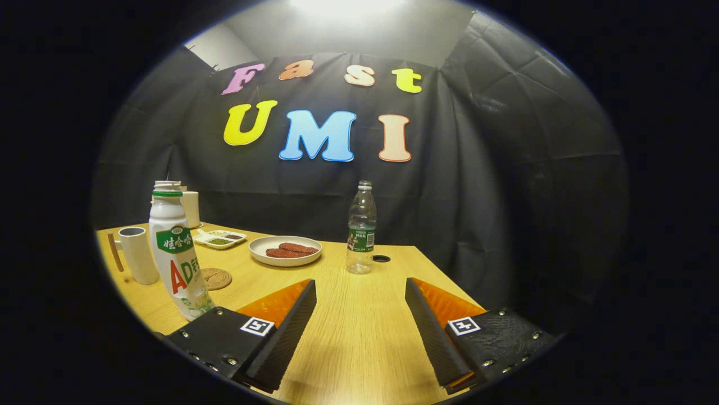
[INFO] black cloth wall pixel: x=506, y=168
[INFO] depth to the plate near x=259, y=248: 43 centimetres
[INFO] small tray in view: yes
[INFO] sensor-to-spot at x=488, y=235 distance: 60 centimetres
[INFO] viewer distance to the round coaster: 23 centimetres
